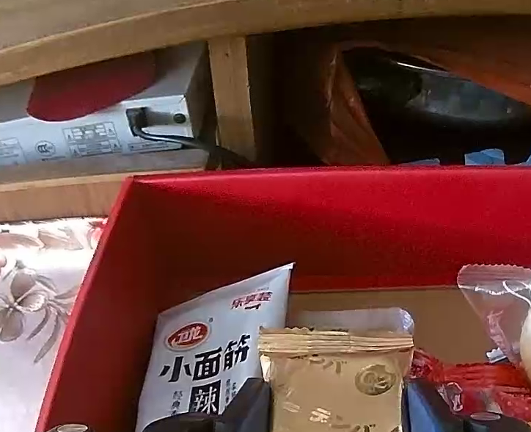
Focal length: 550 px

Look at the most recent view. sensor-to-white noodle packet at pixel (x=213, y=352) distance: 21.5 cm
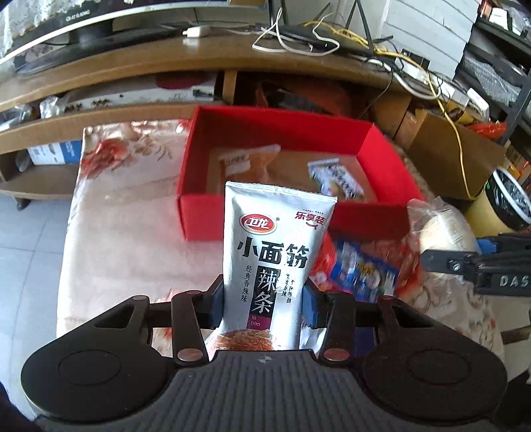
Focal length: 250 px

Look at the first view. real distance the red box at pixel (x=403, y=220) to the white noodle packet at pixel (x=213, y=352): 9.8 cm
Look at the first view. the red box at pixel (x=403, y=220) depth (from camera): 23.1 cm
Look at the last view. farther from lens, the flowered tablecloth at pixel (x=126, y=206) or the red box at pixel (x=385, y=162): The red box
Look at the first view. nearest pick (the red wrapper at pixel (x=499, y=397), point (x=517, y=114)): The red wrapper at pixel (x=499, y=397)
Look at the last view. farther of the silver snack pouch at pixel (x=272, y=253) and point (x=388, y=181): Point (x=388, y=181)
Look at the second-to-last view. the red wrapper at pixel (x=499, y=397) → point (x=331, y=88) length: 21.9 cm
